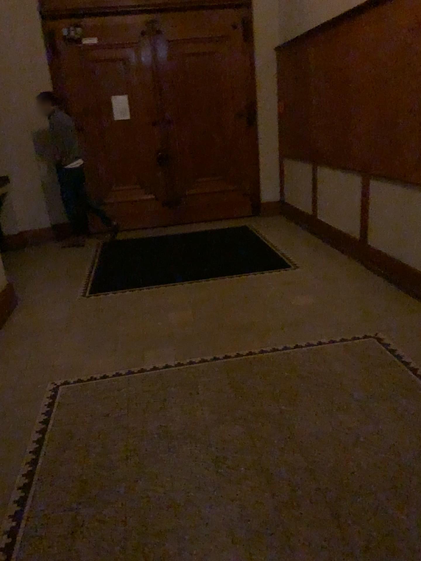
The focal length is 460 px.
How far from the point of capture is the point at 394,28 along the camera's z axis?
11.4 ft

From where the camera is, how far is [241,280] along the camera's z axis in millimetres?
4328

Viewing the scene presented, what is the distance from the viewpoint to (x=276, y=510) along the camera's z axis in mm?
1828

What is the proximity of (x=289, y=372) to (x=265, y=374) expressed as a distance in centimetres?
14

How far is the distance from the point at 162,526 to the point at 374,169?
329 centimetres

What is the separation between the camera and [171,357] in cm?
309

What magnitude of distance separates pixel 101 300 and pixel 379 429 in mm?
2672

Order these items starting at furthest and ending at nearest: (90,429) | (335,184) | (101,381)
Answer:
(335,184), (101,381), (90,429)

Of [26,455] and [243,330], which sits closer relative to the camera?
[26,455]

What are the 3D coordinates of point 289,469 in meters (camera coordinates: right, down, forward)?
(0.35, 0.85, 2.03)

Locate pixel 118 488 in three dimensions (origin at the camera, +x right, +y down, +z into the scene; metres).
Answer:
(-0.39, 0.93, 2.01)

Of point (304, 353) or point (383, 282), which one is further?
point (383, 282)

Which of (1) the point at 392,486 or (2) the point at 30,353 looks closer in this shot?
(1) the point at 392,486

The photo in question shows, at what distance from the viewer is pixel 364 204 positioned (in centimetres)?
427

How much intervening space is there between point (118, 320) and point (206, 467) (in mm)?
1862

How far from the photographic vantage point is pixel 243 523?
1784 mm

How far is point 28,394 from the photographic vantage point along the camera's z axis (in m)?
2.78

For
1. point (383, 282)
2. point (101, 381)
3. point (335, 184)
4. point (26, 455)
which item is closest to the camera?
point (26, 455)

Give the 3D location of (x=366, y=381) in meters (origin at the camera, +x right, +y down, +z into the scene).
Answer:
(0.88, 0.60, 2.62)

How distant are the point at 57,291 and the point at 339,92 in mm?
3314

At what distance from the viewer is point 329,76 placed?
4.65 metres

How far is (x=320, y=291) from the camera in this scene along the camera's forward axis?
3.93 m

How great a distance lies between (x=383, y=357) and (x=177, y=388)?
127 cm
